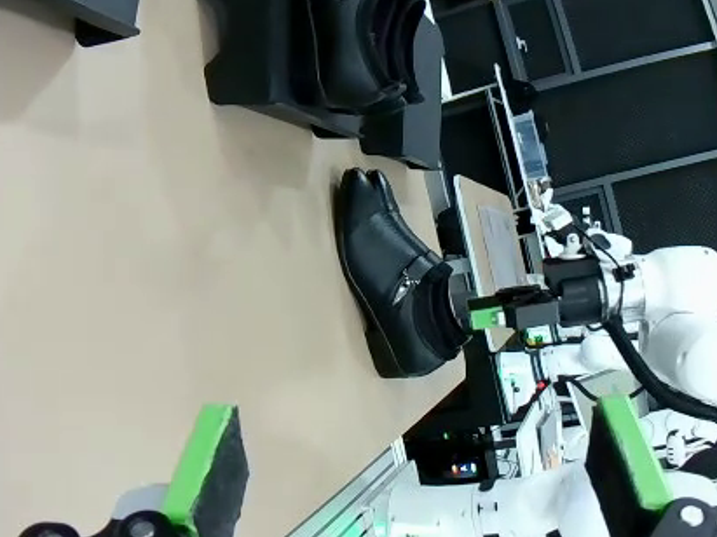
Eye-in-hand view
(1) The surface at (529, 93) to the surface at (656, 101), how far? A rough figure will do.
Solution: 3ft
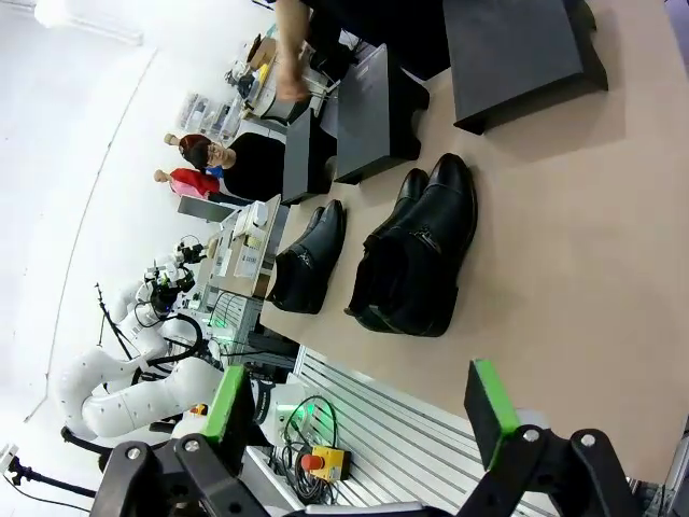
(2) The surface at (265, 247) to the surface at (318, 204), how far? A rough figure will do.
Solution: 4ft
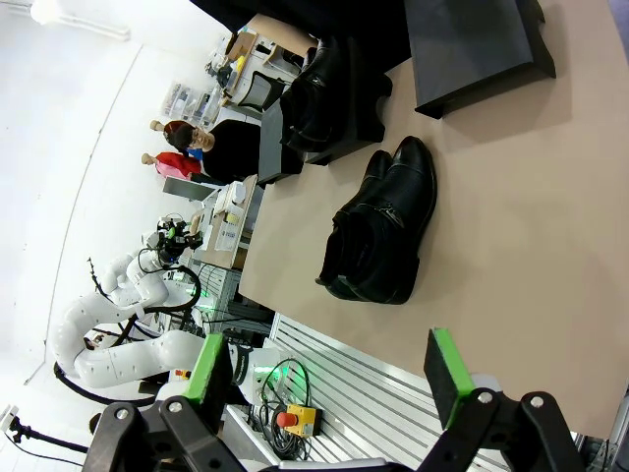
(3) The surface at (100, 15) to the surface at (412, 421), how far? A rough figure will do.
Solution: 21ft
